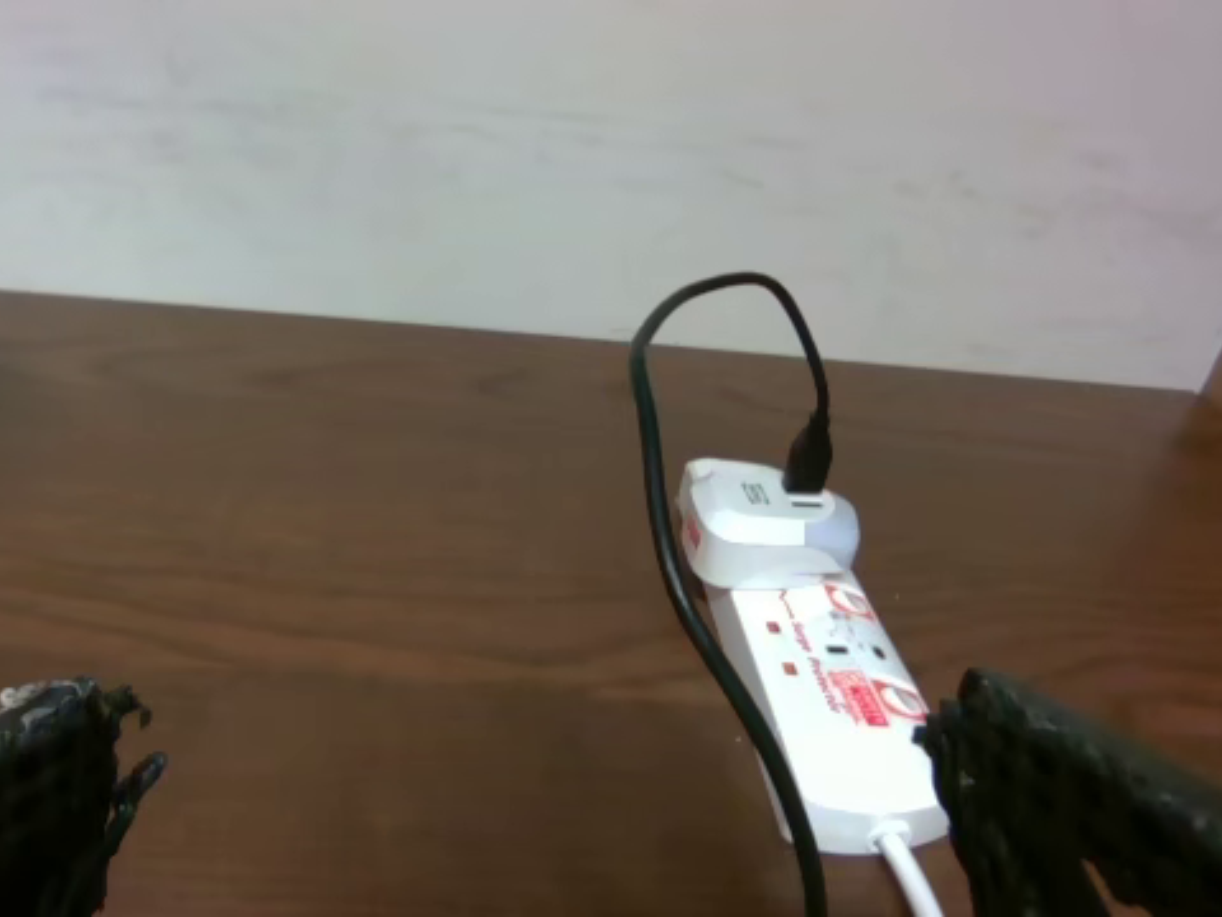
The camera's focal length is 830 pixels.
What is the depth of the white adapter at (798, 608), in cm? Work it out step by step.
Physical span ≈ 15.4 cm
Opposite edges: (744, 464), (883, 834)
Apparent span = √((883 - 744)² + (834 - 464)²) = 395 px
Depth = focal length · physical span / apparent span = 830 · 15.4 / 395 = 32.4 cm
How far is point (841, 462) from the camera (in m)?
0.514
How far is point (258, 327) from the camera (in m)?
0.597
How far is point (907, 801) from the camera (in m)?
0.269
